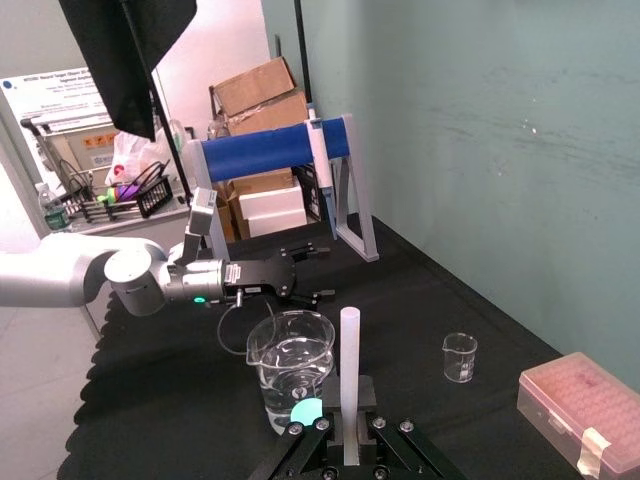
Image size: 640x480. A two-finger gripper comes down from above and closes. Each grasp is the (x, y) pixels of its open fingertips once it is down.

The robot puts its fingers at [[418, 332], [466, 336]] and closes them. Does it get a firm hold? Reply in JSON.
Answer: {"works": false, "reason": "misses"}

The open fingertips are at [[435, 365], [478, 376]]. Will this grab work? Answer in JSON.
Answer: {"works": true}

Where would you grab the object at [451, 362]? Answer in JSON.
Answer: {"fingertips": [[434, 357], [483, 365]]}

